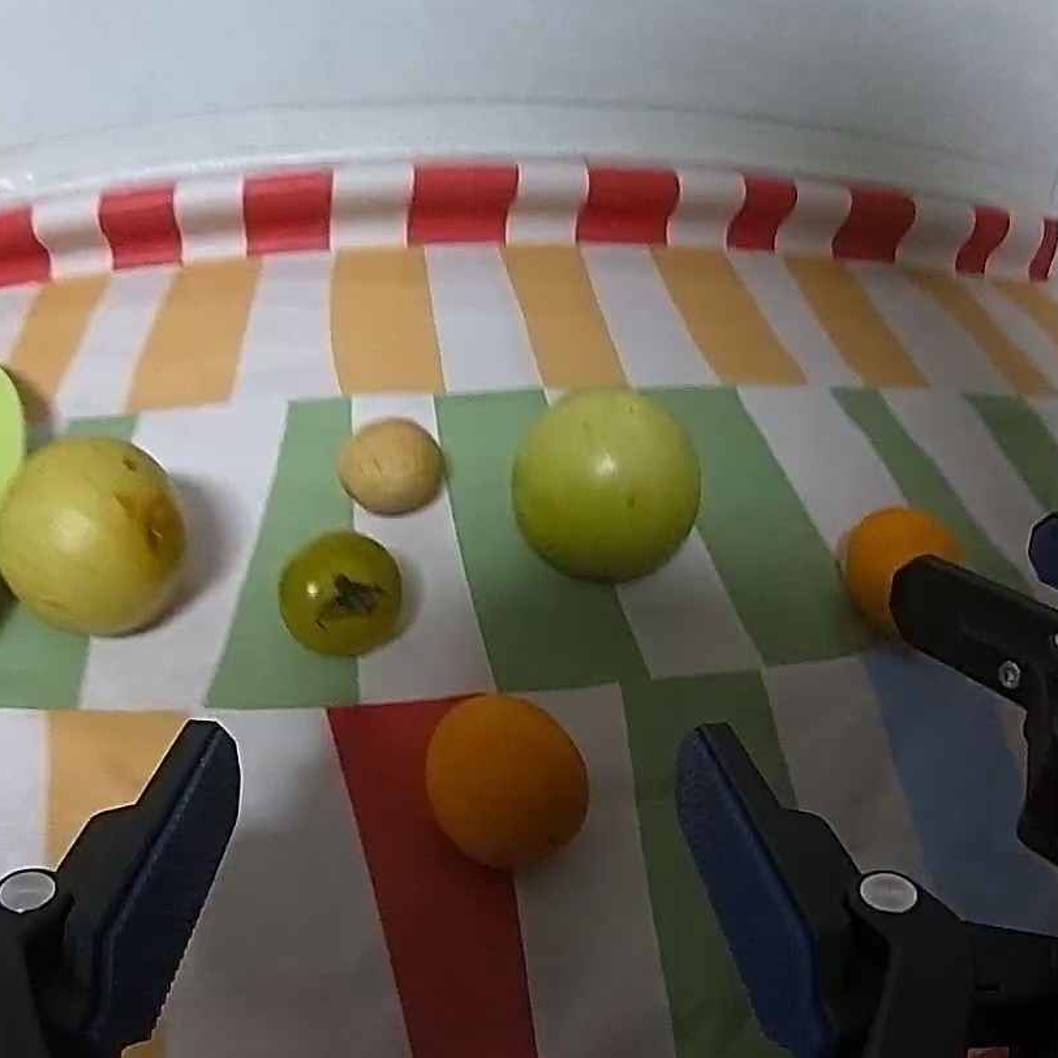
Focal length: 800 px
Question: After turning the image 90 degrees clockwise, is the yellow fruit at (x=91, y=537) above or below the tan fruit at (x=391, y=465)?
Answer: above

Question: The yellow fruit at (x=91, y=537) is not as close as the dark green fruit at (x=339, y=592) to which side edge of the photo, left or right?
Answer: right

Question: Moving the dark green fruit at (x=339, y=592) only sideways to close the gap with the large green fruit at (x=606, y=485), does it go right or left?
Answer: right

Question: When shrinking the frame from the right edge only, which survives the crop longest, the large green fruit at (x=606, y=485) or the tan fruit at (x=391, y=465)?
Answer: the tan fruit

